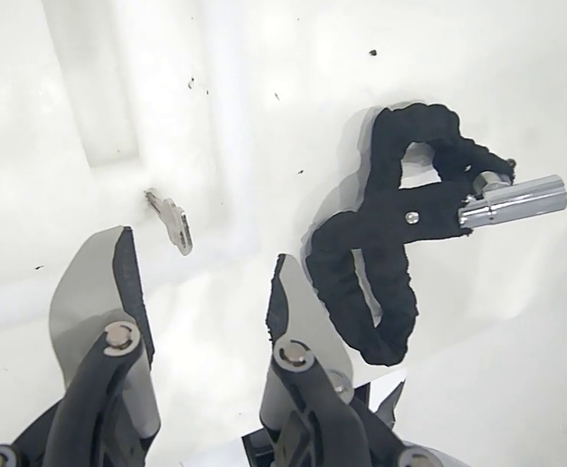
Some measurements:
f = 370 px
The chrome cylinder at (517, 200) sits 8.3 in from the camera.
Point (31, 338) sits 7.3 in from the camera.
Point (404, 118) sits 9.2 in from the camera.
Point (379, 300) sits 11.0 in from the camera.
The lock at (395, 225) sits 9.0 in from the camera.
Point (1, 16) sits 4.3 in from the camera.
